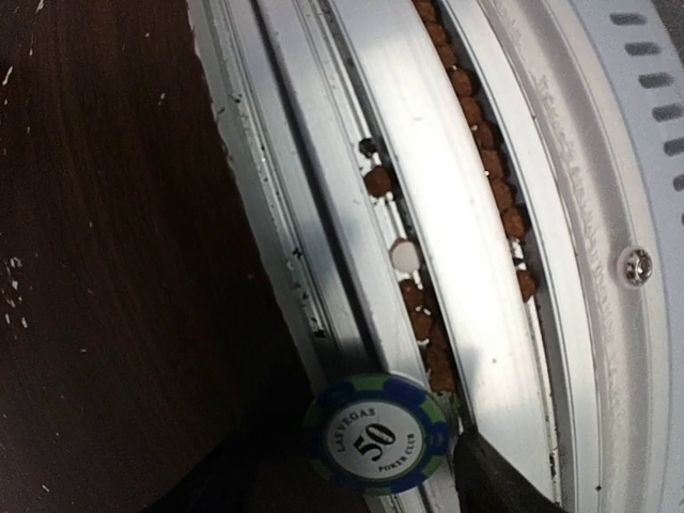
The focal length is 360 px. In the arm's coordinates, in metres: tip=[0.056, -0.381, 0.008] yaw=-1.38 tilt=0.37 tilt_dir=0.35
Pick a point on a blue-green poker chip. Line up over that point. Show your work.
Blue-green poker chip: at (376, 430)
Going straight down, the gripper lands at: (355, 451)
Offset right in the image ≈ 0.007 m
Offset up in the image ≈ 0.008 m
Image right, in the arm's axes = (cos(yaw), sin(yaw)) = (cos(-1.38), sin(-1.38)) = (0.190, -0.982)
Image up, in the arm's axes = (-sin(yaw), cos(yaw)) = (0.982, 0.190)
Move = offset right * image right + offset up * image up = 0.007 * (0.190, -0.982) + 0.008 * (0.982, 0.190) = (0.009, -0.005) m
Goal = tip + move = (0.056, -0.381) + (0.009, -0.005) = (0.065, -0.386) m
Length of the move = sqrt(0.009^2 + (-0.005)^2) = 0.010 m
Lined up to begin with (within 0.02 m)? 0.010 < 0.02, so yes
